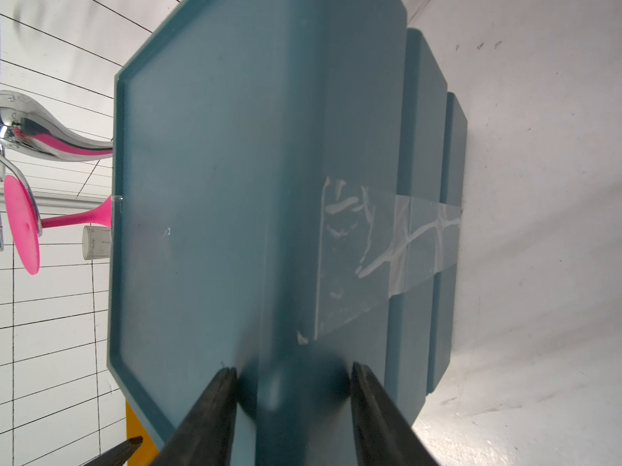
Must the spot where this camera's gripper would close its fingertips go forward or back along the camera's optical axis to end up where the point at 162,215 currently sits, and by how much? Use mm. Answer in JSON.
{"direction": "forward", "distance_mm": 44}

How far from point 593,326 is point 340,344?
0.217 m

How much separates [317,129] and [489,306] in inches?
9.15

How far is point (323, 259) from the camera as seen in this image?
0.083 meters

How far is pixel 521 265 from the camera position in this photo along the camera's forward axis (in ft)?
0.726

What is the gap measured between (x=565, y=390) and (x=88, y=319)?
104.1cm

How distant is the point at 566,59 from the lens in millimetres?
206

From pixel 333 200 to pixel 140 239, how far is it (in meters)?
0.136

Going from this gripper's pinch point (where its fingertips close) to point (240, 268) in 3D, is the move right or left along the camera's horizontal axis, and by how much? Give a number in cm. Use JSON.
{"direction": "left", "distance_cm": 2.1}

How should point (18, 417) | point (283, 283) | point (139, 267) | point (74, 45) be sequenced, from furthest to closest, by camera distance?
point (18, 417)
point (74, 45)
point (139, 267)
point (283, 283)

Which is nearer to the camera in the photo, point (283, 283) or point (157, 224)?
point (283, 283)

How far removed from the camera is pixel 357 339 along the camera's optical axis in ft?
0.337

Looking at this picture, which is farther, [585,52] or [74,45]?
[74,45]

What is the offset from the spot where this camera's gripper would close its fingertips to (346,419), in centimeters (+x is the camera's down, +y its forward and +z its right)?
(1.4, 0.3, 1.9)

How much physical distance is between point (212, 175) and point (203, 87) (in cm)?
3.9

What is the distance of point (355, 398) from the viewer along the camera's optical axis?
0.291 feet

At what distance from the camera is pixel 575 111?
20.3cm

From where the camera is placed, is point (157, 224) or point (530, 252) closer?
point (157, 224)

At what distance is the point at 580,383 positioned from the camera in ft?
0.660

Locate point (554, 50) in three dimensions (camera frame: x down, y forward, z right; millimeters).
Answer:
(-129, 211, 184)

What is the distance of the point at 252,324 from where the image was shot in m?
0.091

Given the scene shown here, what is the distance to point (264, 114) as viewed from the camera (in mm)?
88

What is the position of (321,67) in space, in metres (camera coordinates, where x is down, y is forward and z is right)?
(-0.047, 0.079, 0.003)

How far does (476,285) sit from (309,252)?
0.219 m

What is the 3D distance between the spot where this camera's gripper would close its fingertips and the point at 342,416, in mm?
20

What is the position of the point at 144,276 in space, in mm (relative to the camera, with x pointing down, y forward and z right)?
(25, 154, -103)

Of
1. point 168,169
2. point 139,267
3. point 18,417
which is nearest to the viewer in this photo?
point 168,169
